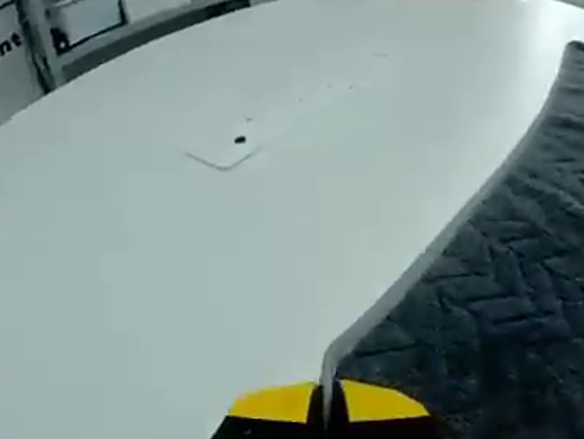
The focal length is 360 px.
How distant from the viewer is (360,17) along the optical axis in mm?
600

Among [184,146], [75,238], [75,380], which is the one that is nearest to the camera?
[75,380]

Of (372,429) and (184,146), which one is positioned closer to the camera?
(372,429)

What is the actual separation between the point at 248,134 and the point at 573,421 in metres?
0.280

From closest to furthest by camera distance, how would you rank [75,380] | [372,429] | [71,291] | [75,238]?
1. [372,429]
2. [75,380]
3. [71,291]
4. [75,238]

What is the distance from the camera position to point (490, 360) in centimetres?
10.7

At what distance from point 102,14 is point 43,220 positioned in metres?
1.981

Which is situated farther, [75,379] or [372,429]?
[75,379]

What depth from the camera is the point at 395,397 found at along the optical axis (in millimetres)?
91

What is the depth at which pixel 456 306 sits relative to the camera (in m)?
0.129

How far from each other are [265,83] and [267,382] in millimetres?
316

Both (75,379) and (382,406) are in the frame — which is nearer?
(382,406)

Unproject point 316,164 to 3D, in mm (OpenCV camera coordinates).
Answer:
(16, -37, 237)

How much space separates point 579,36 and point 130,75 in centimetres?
94.9

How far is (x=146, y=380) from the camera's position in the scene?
0.138 meters

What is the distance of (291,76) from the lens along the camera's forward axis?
0.373 meters

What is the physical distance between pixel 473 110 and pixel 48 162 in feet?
1.421

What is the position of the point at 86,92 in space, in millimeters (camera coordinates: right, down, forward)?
(-356, -217, 513)

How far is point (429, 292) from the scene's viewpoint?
13.6 cm

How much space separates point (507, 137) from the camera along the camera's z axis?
237 mm

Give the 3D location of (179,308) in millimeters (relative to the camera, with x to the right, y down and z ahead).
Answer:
(-55, 43, 165)

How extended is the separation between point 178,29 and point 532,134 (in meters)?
2.719

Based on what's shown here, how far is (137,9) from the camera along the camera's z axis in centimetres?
169.5
